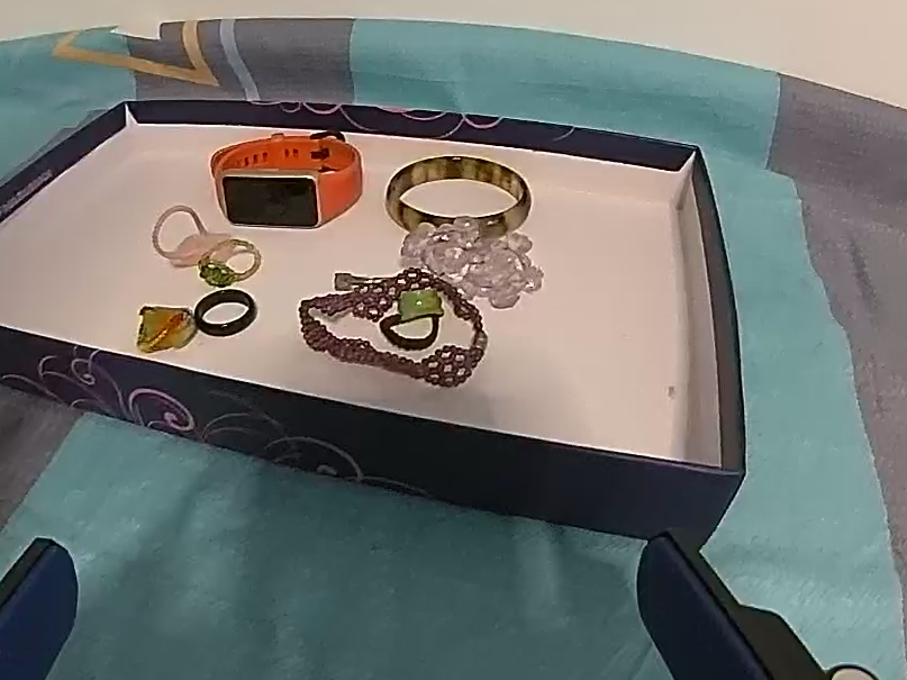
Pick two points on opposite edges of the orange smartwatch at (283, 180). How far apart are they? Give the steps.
Actual size ≈ 6.2 cm
Edges: (215, 182), (362, 179)
Apparent size = √((362 − 215)² + (182 − 179)²) = 147 px
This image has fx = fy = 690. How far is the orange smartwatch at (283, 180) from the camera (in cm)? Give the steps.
Depth = focal length × actual size ÷ apparent size = 690 × 6.2 ÷ 147 = 29.1 cm
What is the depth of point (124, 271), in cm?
27.3
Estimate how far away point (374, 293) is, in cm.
23.9
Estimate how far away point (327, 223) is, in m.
0.288
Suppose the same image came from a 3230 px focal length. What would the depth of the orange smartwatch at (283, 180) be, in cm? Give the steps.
Depth = focal length × actual size ÷ apparent size = 3230 × 6.2 ÷ 147 = 136.2 cm
